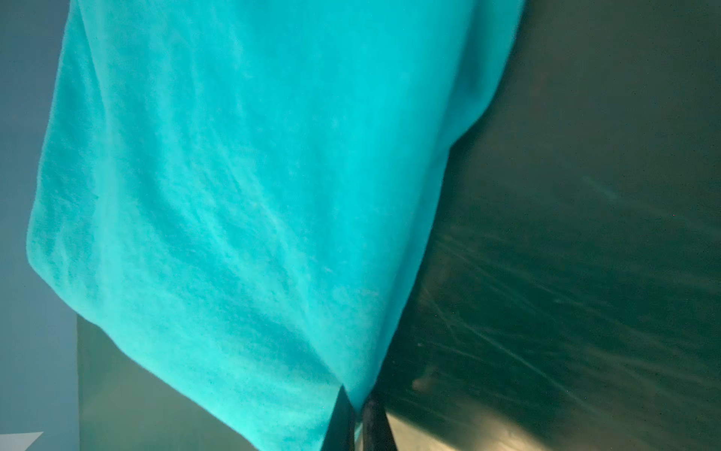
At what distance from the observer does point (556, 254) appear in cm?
6.7

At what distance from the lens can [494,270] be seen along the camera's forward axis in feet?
0.243

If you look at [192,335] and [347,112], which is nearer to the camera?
[347,112]

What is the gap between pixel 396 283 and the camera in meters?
0.078

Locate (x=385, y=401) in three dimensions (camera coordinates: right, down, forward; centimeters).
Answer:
(1.0, 6.1, 9.5)

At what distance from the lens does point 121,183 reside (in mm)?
98

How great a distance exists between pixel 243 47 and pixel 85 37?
9.0 cm

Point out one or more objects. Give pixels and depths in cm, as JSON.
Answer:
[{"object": "teal t-shirt", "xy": [242, 194], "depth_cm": 8.0}]

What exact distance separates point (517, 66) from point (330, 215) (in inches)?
2.43

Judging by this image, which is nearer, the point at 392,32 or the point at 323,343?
the point at 392,32

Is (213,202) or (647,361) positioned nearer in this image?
(647,361)

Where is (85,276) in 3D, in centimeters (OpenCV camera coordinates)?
(-13.6, 2.2, 12.5)

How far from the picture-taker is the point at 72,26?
11.0 centimetres

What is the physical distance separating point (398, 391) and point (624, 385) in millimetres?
63

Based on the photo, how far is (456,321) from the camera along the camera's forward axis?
0.264ft

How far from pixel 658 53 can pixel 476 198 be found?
4.5 centimetres

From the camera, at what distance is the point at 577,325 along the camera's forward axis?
0.218 ft

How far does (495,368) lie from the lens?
0.252 feet
